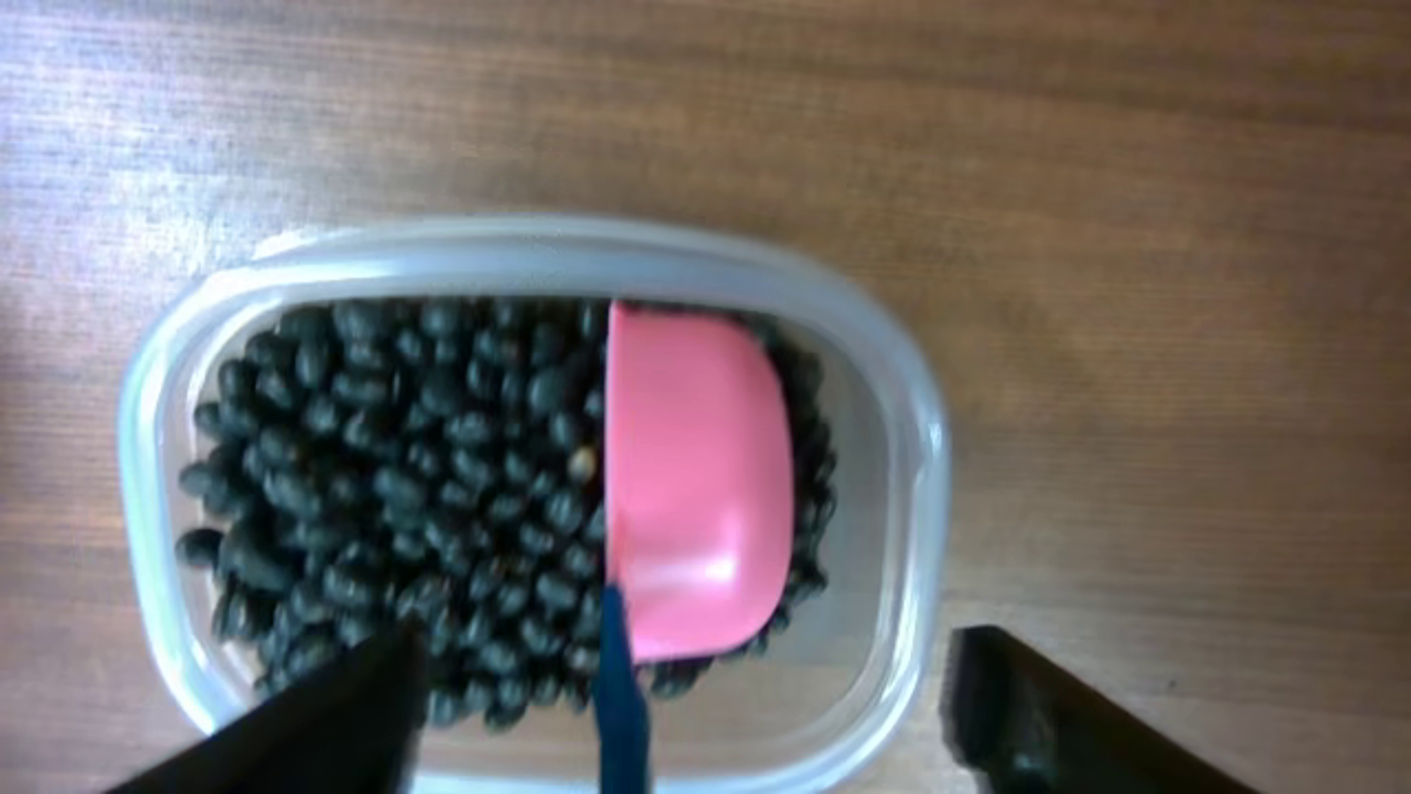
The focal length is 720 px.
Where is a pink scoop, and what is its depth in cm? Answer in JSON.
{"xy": [697, 422], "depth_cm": 13.2}
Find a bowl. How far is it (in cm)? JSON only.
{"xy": [781, 724], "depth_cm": 22.9}
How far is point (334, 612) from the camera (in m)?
0.144
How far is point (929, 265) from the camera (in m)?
0.199
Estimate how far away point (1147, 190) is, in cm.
19.5
